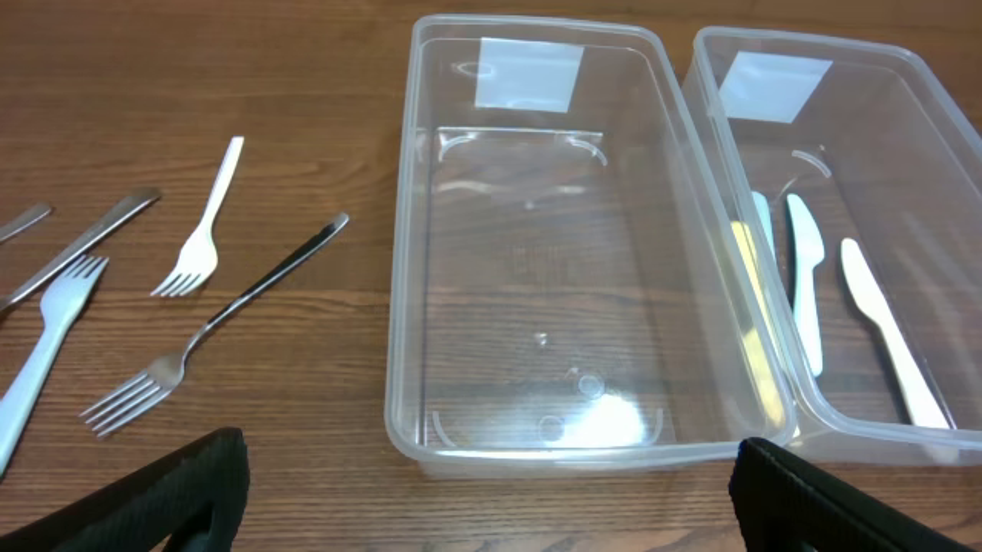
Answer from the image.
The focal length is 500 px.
1. Assuming the fingertips can cover 20 cm in a straight line, is the pale silvery utensil handle at column 32, row 374 too far for them to reach?
[1] Yes [2] No
[1] Yes
2. Is the end effector's horizontal position to the left of the metal handle at column 144, row 197?
[1] Yes [2] No
[2] No
3. Toward which side of the frame must the pale silvery utensil handle at column 32, row 374 be moved to get to the white fork at column 195, row 267? Select left or right.
[1] right [2] left
[1] right
4. To bring the pale silvery utensil handle at column 32, row 374 over to the metal handle at column 144, row 197, does the robot need to move it down or up in the image?
[1] down [2] up
[2] up
5. To get to the white fork at column 195, row 267, does the pale silvery utensil handle at column 32, row 374 need to travel up or down in the frame?
[1] up [2] down
[1] up
